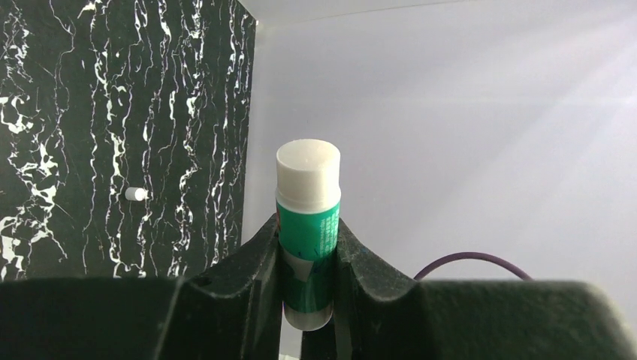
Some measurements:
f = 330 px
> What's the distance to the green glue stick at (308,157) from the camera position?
roughly 8.7 cm
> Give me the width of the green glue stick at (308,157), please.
roughly 1.8 cm
